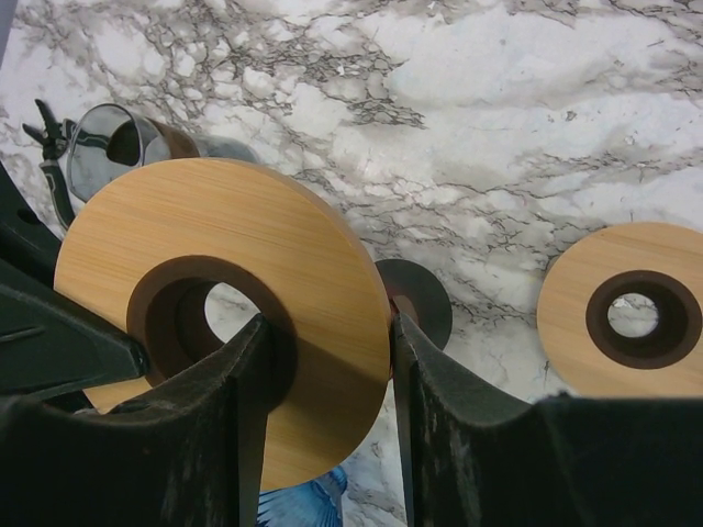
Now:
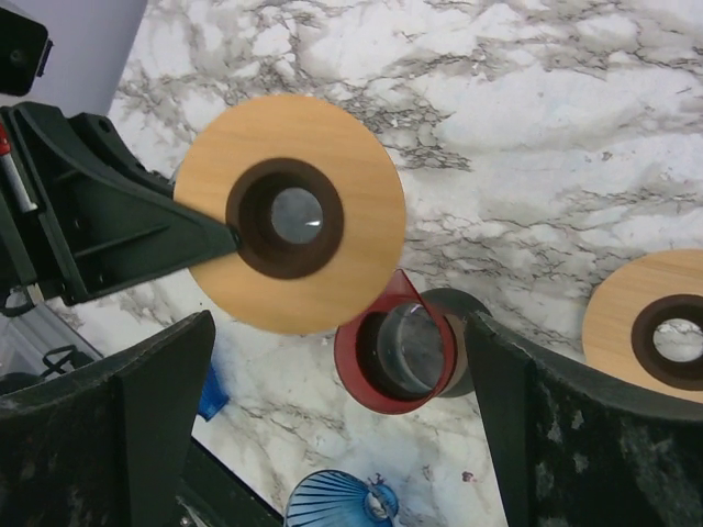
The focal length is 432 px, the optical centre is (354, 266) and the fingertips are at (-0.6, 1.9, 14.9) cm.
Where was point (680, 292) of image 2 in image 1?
[638, 268]
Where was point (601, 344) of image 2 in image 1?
[555, 321]
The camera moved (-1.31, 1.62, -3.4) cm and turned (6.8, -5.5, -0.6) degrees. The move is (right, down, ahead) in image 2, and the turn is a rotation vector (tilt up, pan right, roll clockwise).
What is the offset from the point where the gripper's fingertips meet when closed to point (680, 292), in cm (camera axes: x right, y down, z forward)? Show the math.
In image 1: (638, 268)
Lens distortion: small
With the camera's turn undone = (638, 268) rotated by (-6.8, 5.5, 0.6) degrees = (704, 325)
Shift in y = 325 − 292 = 33 px
Pixels from centre = 325 − 266 = 59 px
Depth = (focal length × move down − pixels from centre × move ahead) / shift = (432 × 1.62 − 59 × (-3.4)) / 33 = (699.84 − (-200.6)) / 33 = 900.44 / 33 = 27.3 cm
Right of the camera ≈ 20.9 cm
Down from the camera ≈ 1.7 cm
Offset = (right, down, depth) − fingertips = (20.9, 1.7, 27.3) − (-0.6, 1.9, 14.9) = (21.5, -0.2, 12.4) cm
Between the fingers? no
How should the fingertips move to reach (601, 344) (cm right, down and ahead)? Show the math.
In image 1: (555, 321)
Lens distortion: small
With the camera's turn undone = (555, 321) rotated by (-6.8, 5.5, 0.6) degrees = (613, 381)
Shift in y = 381 − 344 = 37 px
Pixels from centre = 381 − 266 = 115 px
Depth = (focal length × move down − pixels from centre × move ahead) / shift = (432 × 1.62 − 115 × (-3.4)) / 37 = (699.84 − (-391)) / 37 = 1090.84 / 37 = 29.5 cm
Right of the camera ≈ 17.0 cm
Down from the camera ≈ 5.4 cm
Offset = (right, down, depth) − fingertips = (17.0, 5.4, 29.5) − (-0.6, 1.9, 14.9) = (17.6, 3.5, 14.6) cm
Between the fingers? no
